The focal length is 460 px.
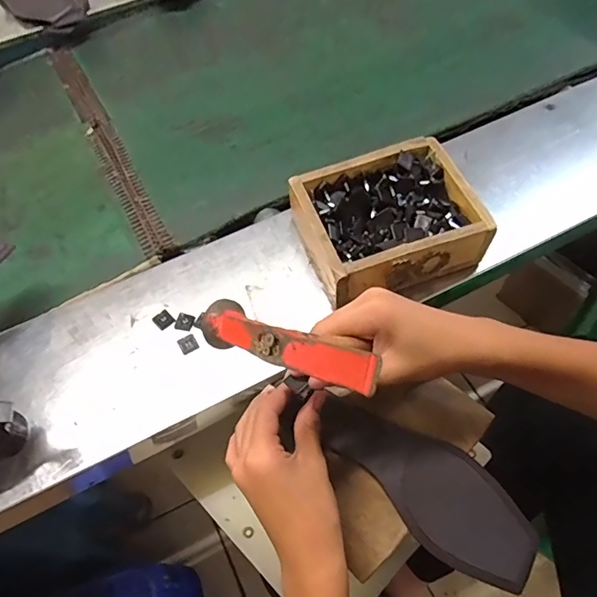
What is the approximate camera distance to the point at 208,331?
0.340 m

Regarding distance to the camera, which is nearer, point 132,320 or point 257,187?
point 132,320

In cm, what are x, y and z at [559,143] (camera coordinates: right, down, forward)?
(34.0, -19.8, 63.1)

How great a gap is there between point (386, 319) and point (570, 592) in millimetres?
396

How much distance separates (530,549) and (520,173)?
44.8 centimetres

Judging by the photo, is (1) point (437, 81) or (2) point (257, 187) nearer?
(2) point (257, 187)

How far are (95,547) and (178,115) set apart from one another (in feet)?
2.762

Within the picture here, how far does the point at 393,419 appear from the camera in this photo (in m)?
0.401

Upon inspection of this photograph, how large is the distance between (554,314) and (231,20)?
106.8cm

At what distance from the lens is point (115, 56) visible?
32.97 inches

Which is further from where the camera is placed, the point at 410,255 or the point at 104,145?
the point at 104,145

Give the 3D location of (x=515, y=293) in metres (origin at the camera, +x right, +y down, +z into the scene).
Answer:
(0.613, -0.006, 1.318)

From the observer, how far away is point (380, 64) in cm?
81.1

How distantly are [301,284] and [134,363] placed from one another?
20.3 cm

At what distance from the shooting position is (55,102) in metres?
0.788

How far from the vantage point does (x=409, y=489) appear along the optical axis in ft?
1.211

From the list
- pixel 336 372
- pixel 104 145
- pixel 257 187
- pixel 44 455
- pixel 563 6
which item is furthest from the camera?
pixel 563 6

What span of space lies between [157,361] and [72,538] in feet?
1.986

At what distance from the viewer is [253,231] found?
58.0 cm

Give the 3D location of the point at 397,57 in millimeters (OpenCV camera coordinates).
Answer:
(165, -396, 820)

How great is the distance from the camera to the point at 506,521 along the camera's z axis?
1.172ft

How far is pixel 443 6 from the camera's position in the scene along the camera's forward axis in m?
0.851

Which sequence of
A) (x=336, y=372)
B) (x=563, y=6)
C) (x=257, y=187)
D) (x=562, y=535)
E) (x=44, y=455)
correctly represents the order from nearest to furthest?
(x=336, y=372), (x=44, y=455), (x=562, y=535), (x=257, y=187), (x=563, y=6)
